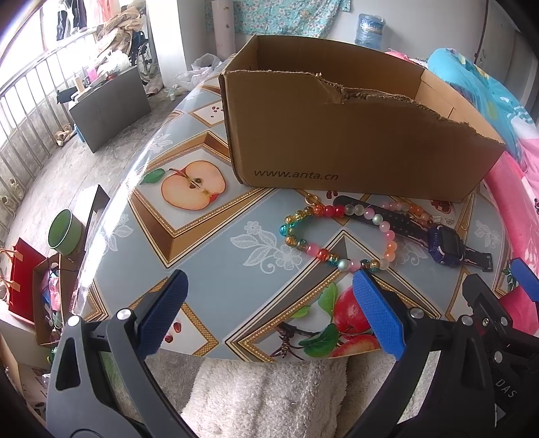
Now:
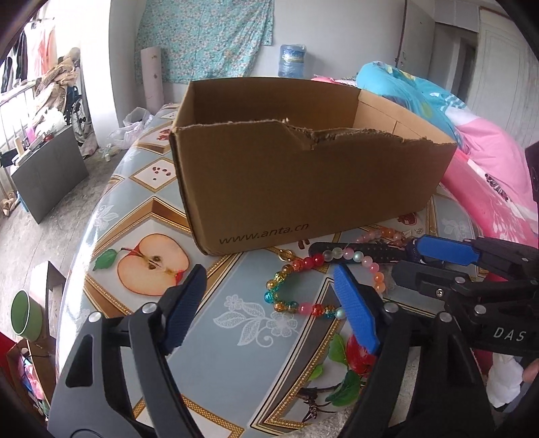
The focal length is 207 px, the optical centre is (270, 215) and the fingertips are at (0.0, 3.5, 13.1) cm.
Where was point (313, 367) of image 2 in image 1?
[300, 306]
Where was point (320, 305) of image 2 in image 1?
[327, 251]
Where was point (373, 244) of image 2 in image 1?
[397, 214]
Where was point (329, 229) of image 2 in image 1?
[359, 188]
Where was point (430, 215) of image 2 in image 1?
[466, 211]
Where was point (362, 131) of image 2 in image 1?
[395, 97]
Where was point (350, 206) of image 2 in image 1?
[382, 168]
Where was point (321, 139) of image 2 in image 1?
[352, 96]
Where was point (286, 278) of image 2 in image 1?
[304, 218]
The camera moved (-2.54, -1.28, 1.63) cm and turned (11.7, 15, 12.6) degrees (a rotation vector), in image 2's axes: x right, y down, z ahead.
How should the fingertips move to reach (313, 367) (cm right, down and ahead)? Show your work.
In image 1: (300, 306)
Lens distortion: too large to triangulate
Estimated depth ≈ 11.3 cm
Right of the camera ≈ 2.9 cm
Down from the camera ≈ 10.6 cm
Offset = (right, down, depth) − fingertips = (2.9, 10.6, 11.3) − (0.0, 3.5, 13.1) = (2.9, 7.1, -1.8) cm
Between the fingers? no
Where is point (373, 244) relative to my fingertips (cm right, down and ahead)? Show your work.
In image 1: (397, 214)
Lens distortion: too large to triangulate
Estimated depth ≈ 18.1 cm
Right of the camera ≈ 9.9 cm
Down from the camera ≈ 2.8 cm
Offset = (right, down, depth) − fingertips = (9.9, 2.8, 18.1) − (0.0, 3.5, 13.1) = (9.9, -0.7, 5.0) cm
Between the fingers? no
